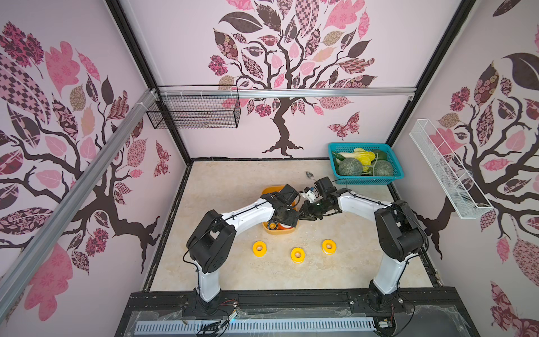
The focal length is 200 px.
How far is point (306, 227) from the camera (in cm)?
95.4
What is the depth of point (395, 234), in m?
0.50
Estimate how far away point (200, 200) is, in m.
1.05
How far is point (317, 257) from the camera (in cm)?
86.5
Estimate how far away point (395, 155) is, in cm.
112.0
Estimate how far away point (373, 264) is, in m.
0.84
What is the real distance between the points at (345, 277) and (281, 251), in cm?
27.6
